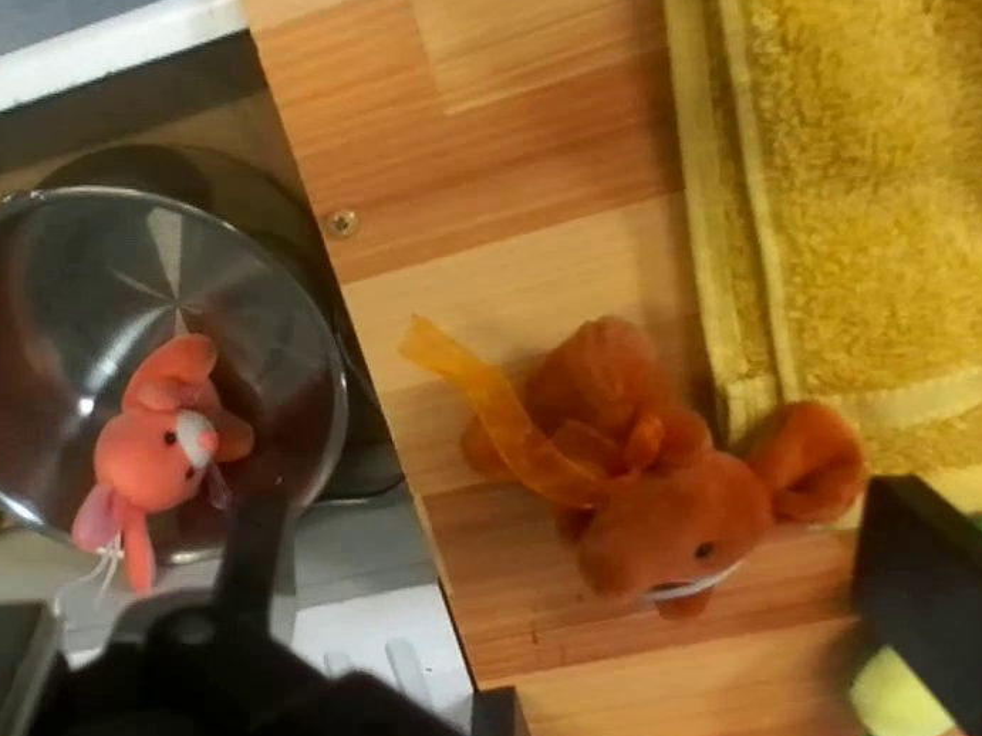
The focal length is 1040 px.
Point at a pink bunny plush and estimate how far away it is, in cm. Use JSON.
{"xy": [172, 435], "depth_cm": 33.7}
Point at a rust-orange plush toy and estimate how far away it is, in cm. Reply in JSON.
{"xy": [671, 506], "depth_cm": 21.6}
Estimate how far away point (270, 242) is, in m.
0.29
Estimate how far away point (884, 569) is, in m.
0.15
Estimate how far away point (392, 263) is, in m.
0.25
